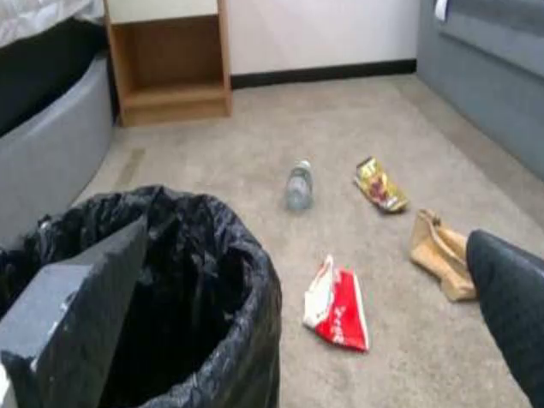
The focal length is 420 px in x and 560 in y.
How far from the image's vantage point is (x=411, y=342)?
2.158 ft

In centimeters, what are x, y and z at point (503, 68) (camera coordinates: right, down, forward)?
(64.0, -28.0, 116.6)

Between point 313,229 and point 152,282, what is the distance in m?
0.571

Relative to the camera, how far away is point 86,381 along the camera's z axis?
0.105m

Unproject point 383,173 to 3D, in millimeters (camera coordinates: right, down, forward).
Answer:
(286, -57, 1075)

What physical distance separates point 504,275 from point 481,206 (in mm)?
951

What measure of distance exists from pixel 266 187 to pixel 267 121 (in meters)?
0.450

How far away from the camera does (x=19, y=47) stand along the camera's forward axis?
0.983 m

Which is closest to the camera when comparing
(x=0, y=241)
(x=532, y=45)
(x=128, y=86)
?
(x=0, y=241)

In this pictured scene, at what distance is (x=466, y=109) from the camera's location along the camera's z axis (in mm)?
1404

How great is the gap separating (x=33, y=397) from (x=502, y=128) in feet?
4.345

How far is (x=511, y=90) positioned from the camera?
3.715 feet

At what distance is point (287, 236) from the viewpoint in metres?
0.924

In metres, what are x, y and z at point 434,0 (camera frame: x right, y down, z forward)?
(0.601, -0.560, 1.571)

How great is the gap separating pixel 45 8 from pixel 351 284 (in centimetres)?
90.4

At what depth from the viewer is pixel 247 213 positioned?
1009mm

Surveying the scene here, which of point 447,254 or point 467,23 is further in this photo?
point 467,23

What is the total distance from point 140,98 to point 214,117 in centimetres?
28.0

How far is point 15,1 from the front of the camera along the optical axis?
90.8 centimetres

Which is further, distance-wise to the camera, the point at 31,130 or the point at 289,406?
the point at 31,130

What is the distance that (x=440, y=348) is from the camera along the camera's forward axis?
0.641 metres

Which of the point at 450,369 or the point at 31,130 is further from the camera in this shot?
the point at 31,130

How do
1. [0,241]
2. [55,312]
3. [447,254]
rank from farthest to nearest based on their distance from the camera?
1. [0,241]
2. [447,254]
3. [55,312]
